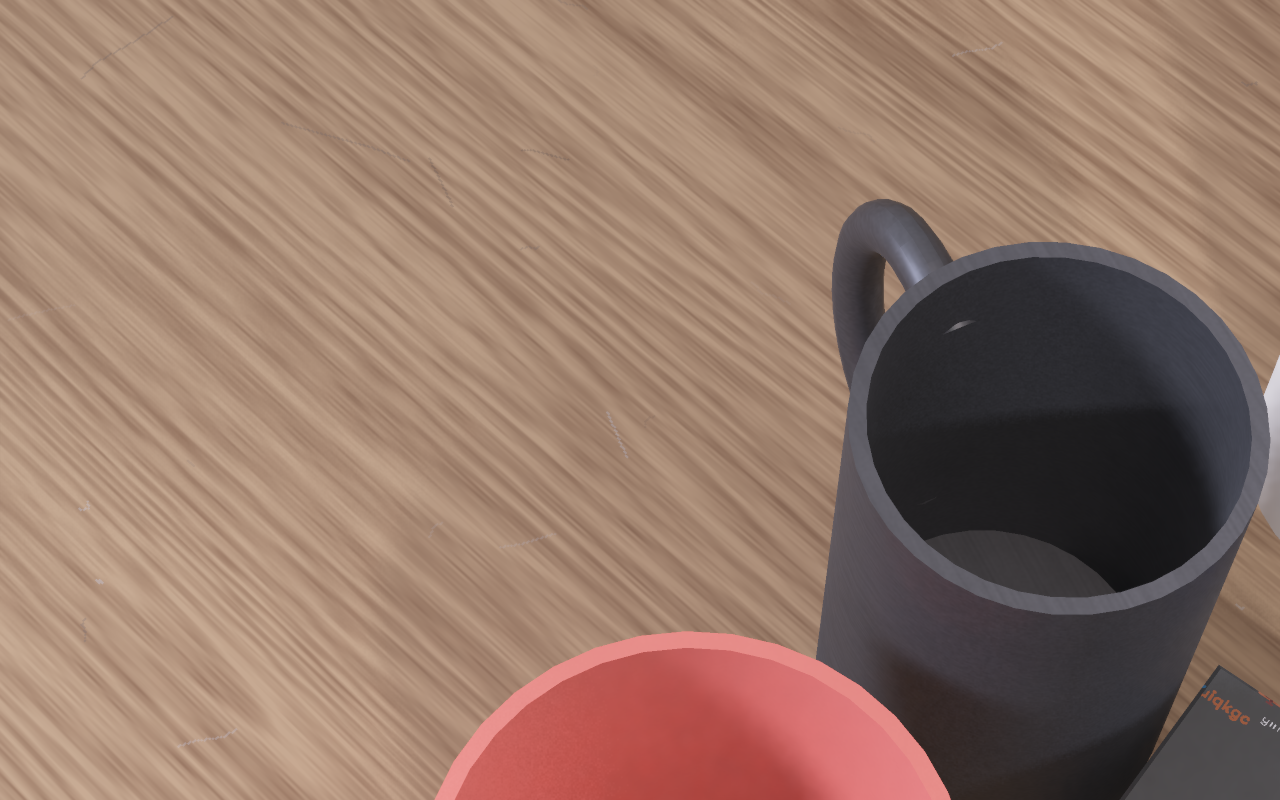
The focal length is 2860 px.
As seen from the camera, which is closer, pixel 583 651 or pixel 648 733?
pixel 648 733

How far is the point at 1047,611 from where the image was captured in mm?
453

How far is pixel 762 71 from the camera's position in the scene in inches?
25.04

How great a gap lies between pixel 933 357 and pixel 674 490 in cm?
9.8

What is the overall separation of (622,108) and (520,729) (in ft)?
0.641

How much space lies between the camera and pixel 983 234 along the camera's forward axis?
616 millimetres

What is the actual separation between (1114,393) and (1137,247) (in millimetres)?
105

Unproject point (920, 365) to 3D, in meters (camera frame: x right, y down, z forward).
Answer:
(0.049, -0.006, 0.503)

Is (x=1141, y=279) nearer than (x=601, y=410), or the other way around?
(x=1141, y=279)

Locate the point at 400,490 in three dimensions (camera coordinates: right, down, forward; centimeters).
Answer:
(-4.9, 1.9, 58.8)

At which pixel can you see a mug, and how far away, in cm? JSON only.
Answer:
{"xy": [1032, 486], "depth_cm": 55.9}

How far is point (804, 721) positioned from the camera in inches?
19.22

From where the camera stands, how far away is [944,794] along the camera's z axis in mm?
467

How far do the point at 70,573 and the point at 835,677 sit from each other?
0.592ft

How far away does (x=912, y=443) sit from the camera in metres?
0.532

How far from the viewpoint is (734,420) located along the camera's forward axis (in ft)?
1.952

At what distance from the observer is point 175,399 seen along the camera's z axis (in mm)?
598

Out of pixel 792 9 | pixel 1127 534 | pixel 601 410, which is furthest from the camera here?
pixel 792 9
